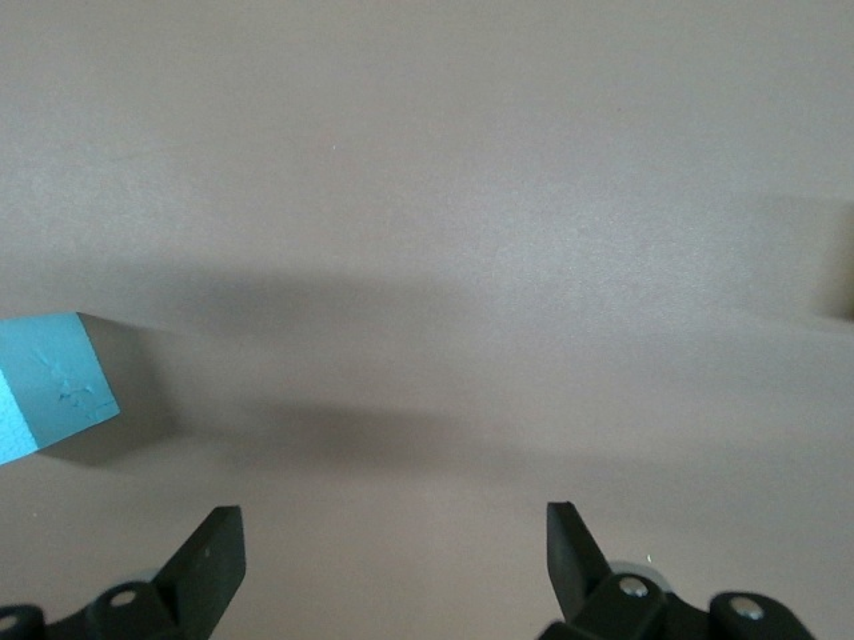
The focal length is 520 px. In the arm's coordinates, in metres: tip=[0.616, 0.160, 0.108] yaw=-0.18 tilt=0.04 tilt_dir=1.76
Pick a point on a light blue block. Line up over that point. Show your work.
Light blue block: at (55, 390)
Where the gripper would land: (411, 418)
Gap right in the picture ≈ -0.164 m
Gap up in the picture ≈ 0.025 m
Picture right, in the arm's axes = (cos(yaw), sin(yaw)) = (cos(-0.18), sin(-0.18)) = (0.984, -0.179)
Picture up, in the arm's axes = (-sin(yaw), cos(yaw)) = (0.179, 0.984)
Move = gap right × picture right + gap up × picture up = -0.164 × (0.984, -0.179) + 0.025 × (0.179, 0.984) = (-0.157, 0.054) m
Goal = tip + move = (0.616, 0.160) + (-0.157, 0.054) = (0.459, 0.214) m
Distance to move = √((-0.157)² + 0.054²) = 0.166 m
Lined up before the move (within 0.02 m)? 0.166 ≥ 0.02, so no
